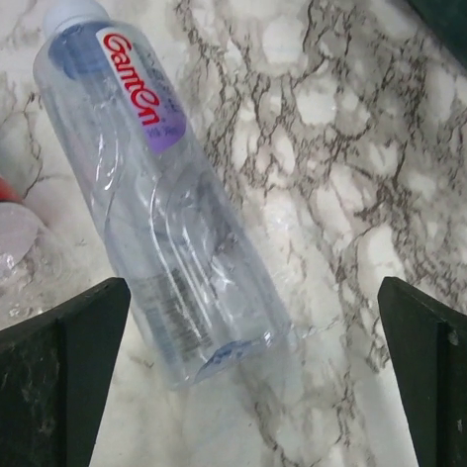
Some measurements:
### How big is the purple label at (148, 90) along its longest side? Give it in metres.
Roughly 0.053 metres.

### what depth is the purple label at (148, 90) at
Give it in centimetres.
Roughly 17.2 centimetres from the viewpoint.

